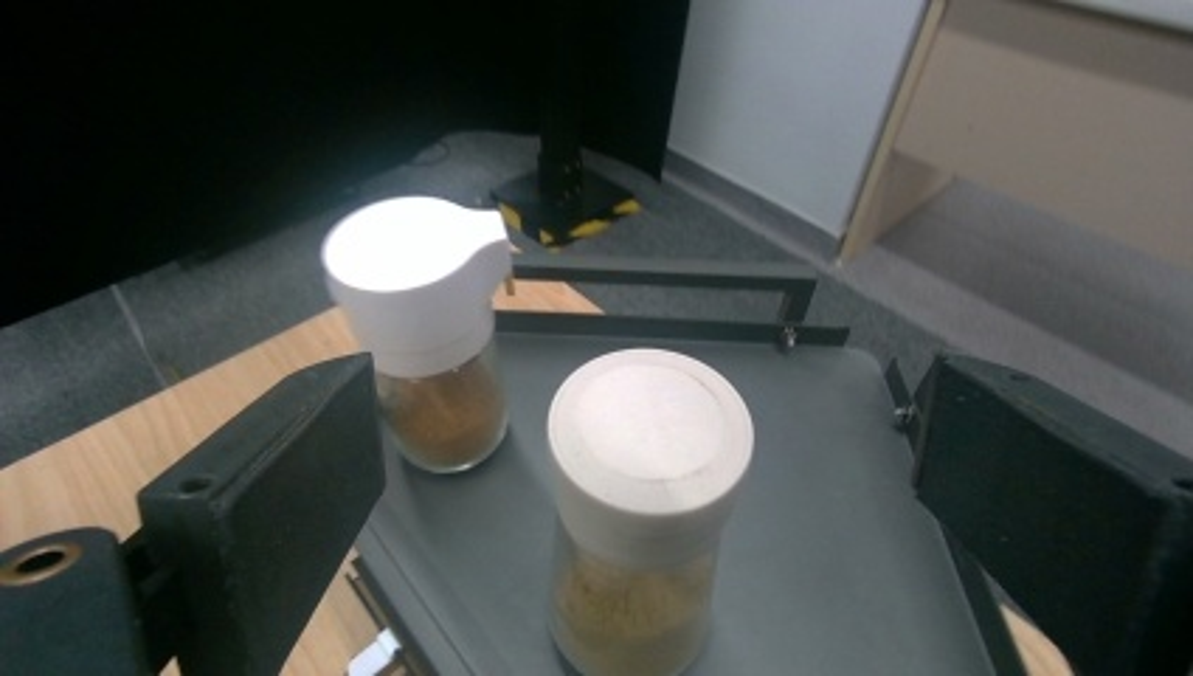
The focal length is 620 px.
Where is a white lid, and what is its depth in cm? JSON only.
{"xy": [648, 421], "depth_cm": 18.3}
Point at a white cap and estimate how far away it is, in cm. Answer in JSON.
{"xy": [415, 252], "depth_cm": 24.5}
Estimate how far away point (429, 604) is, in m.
0.271
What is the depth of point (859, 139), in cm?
159.2
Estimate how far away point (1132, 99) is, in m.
1.167
